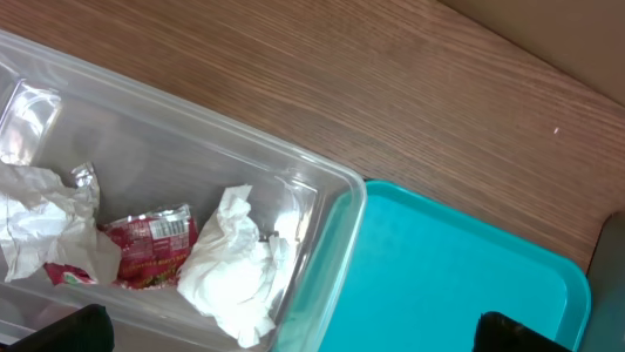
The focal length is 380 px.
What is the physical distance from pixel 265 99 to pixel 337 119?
0.242 feet

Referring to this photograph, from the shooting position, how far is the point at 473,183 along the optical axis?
16.15 inches

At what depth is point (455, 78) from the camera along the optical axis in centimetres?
41.4

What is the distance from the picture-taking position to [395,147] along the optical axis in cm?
39.6

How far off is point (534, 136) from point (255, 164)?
30.6 cm

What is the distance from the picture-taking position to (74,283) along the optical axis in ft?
1.032

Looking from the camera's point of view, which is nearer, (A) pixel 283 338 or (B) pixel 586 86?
(A) pixel 283 338

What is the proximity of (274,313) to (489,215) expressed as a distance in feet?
0.811

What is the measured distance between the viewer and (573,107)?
438mm

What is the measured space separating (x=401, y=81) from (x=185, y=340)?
1.078ft

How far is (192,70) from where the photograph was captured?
0.361 m

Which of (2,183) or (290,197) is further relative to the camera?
(290,197)

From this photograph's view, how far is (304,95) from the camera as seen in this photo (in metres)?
0.381

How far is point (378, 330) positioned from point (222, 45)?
0.319 metres

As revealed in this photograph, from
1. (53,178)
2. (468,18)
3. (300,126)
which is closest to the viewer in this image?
(53,178)

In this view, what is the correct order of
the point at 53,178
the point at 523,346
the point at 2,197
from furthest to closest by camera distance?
the point at 53,178 > the point at 2,197 > the point at 523,346

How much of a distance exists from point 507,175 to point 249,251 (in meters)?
0.288

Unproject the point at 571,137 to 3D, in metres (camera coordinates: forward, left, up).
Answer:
(0.436, -0.287, 0.042)

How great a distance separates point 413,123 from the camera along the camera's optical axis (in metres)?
0.401

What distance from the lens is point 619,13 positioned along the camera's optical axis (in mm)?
349

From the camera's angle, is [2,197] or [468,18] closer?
[2,197]

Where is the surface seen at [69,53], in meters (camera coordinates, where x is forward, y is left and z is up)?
(0.340, 0.223, 0.112)

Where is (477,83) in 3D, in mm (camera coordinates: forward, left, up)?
(418, -176, 98)
